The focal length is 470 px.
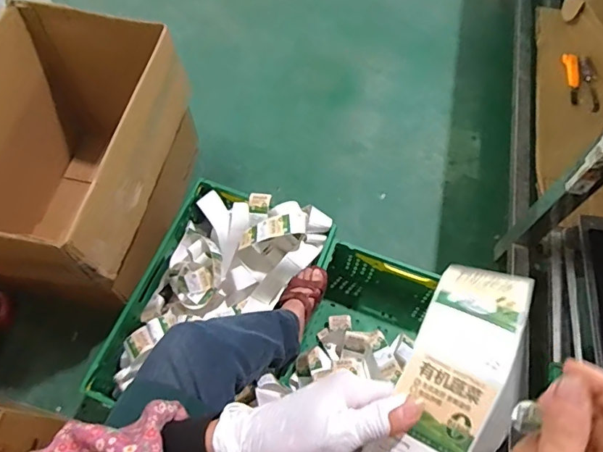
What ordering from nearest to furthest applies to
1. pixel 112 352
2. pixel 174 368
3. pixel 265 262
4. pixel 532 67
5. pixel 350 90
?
1. pixel 174 368
2. pixel 112 352
3. pixel 265 262
4. pixel 532 67
5. pixel 350 90

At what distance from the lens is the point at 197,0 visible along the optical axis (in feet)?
5.754

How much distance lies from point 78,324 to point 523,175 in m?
1.275

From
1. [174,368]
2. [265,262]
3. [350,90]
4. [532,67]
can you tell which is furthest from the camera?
[350,90]

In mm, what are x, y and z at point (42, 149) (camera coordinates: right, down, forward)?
(-732, -216, 1296)

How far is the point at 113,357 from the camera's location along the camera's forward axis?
1.090 m

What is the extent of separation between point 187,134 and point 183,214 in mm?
261

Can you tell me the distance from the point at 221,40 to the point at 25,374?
4.035 feet

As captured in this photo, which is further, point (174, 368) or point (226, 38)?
point (226, 38)

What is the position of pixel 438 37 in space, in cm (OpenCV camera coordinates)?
(49.8, -69.4, 174.7)

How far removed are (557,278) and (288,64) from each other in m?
1.086

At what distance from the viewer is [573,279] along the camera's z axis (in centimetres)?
116.0

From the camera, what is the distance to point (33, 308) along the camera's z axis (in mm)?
1288

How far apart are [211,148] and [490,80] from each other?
3.209ft

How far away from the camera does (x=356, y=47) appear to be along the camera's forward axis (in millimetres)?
1722

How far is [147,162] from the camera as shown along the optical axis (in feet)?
3.658

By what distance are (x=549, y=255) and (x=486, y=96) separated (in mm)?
649

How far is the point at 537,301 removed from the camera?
3.833 ft

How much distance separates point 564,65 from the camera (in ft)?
4.721

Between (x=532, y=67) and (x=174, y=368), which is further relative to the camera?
(x=532, y=67)

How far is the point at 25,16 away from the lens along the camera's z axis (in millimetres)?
1134

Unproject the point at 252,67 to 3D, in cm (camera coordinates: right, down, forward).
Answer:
(-17.5, -56.0, 165.3)

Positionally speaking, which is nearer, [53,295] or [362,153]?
[53,295]
